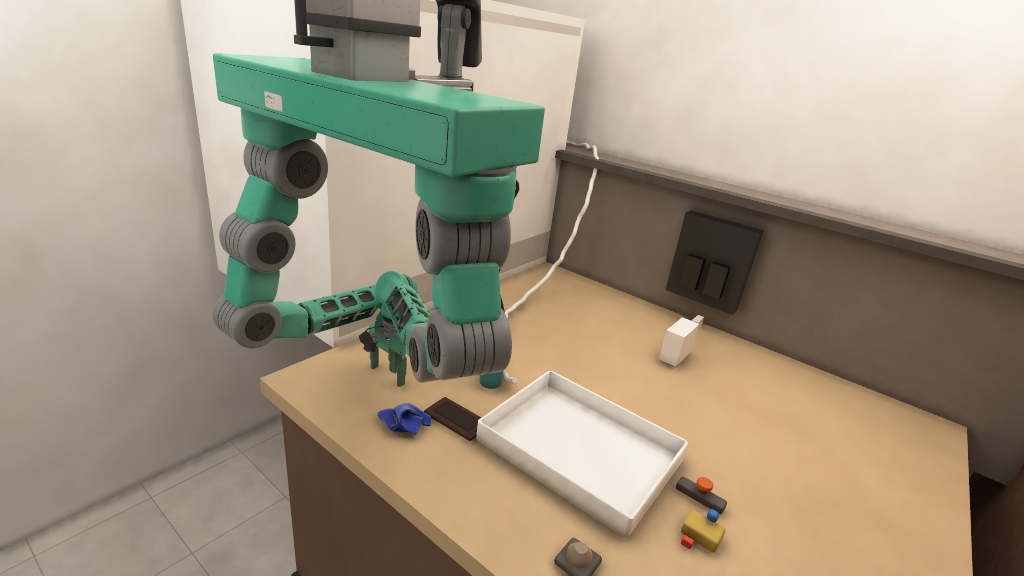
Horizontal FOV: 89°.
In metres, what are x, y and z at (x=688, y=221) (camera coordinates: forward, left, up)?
(1.883, -0.636, 0.240)

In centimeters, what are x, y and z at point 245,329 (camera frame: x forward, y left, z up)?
(102.1, 52.0, -8.1)

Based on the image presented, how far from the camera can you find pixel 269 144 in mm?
937

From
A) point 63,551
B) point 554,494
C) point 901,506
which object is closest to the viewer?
point 554,494

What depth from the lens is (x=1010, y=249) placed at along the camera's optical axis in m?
1.543

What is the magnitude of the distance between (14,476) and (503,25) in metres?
2.180

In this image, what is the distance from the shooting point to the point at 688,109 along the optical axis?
78.91 inches

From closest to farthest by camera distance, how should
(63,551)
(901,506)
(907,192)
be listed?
(901,506) < (907,192) < (63,551)

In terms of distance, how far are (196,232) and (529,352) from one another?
4.253ft

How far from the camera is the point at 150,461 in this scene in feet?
6.814

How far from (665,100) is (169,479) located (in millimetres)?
2495

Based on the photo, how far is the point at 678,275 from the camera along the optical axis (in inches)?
77.30

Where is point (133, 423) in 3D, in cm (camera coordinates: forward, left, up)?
(197.2, 142.8, -51.1)

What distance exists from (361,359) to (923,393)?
1730 mm

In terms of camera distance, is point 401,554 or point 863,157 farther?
point 863,157

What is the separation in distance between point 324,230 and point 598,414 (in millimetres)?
904

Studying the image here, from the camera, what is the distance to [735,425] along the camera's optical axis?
146.1cm

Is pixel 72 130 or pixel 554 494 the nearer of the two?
pixel 554 494

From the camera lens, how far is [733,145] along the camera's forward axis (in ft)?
6.362

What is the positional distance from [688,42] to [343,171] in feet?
4.494

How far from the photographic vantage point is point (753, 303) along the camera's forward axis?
187.3cm

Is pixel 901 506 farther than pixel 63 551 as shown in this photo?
No

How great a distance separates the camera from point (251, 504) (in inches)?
80.68
